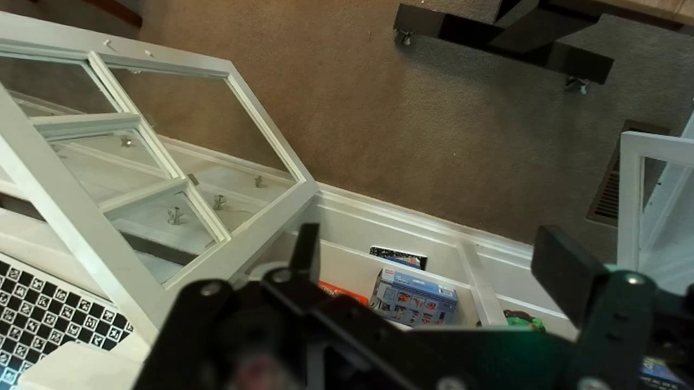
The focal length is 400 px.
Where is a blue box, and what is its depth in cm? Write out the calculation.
Location: (415, 295)
Opposite edges: (374, 289), (456, 315)
Size in pixels = √((456 − 374)² + (315 − 289)²) = 86 px
True size ≈ 20.8 cm
Distance from the camera = focal length × true size ÷ size in pixels = 400 × 20.8 ÷ 86 = 96.7 cm
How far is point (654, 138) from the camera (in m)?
1.01
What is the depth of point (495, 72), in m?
1.26
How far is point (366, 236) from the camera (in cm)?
134.1
